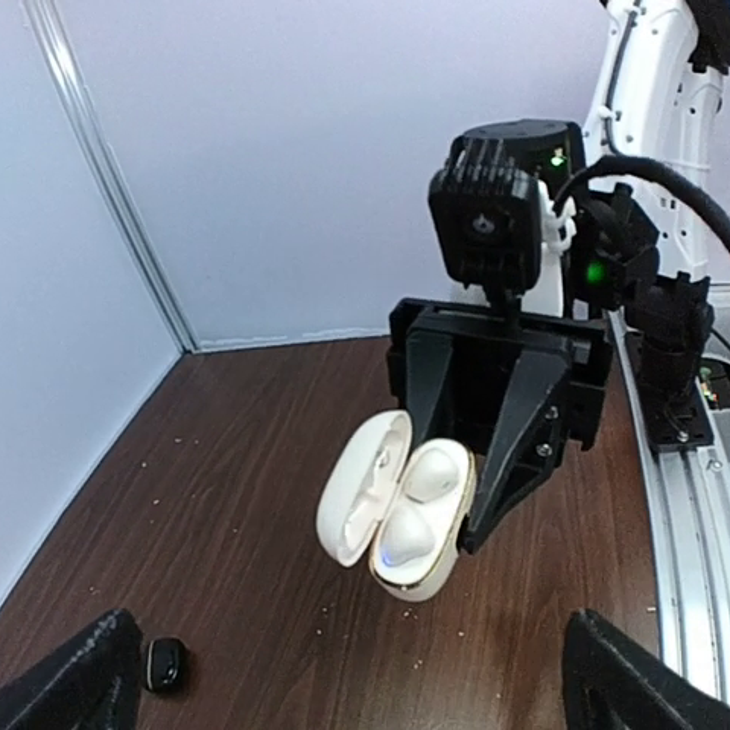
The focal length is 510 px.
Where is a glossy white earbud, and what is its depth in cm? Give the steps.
Pixel: (432, 478)
Edges: (410, 497), (449, 458)
Size in the image = √((449 - 410)² + (497 - 458)²) = 55 px
True size ≈ 1.8 cm
Distance = focal length · true size / size in the image = 510 · 1.8 / 55 = 16.7 cm
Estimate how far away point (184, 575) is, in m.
0.49
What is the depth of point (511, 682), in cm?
31.7
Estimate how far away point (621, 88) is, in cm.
28.2
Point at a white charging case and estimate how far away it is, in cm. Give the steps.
Pixel: (374, 475)
Edges: (335, 465), (457, 537)
Size in the image = √((457 - 335)² + (537 - 465)²) = 142 px
True size ≈ 4.5 cm
Distance = focal length · true size / size in the image = 510 · 4.5 / 142 = 16.2 cm
